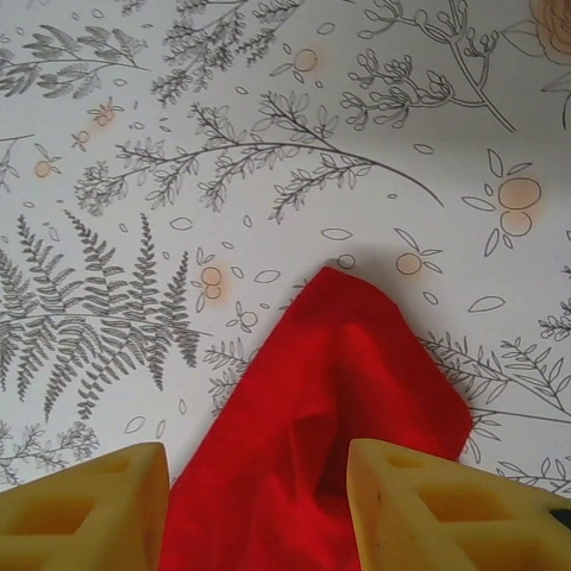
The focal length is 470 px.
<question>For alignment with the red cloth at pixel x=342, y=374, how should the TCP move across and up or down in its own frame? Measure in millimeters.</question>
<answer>Right 32 millimeters and down 28 millimeters</answer>
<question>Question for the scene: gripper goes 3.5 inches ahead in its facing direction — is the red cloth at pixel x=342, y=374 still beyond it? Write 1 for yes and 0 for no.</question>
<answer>0</answer>
